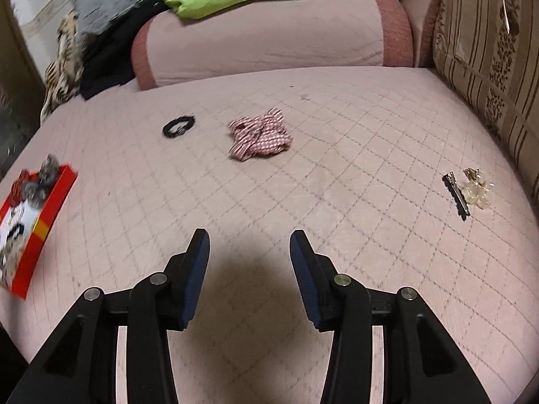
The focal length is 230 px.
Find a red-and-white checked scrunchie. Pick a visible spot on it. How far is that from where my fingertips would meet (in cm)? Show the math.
Where the fingertips would meet: at (250, 238), depth ~ 12.9 cm
Red-and-white checked scrunchie: at (259, 135), depth ~ 28.8 cm
Forward = object depth - fingertip depth = 28.8 - 12.9 = 15.9 cm
Right of the fingertips ~ 1.3 cm
Down from the fingertips ~ -8.7 cm
Total distance = sqrt(forward**2 + right**2 + down**2) = sqrt(15.9**2 + 1.3**2 + (-8.7)**2) = 18.2 cm
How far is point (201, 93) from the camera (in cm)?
47.3
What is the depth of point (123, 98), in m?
0.595
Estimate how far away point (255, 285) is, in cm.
18.9
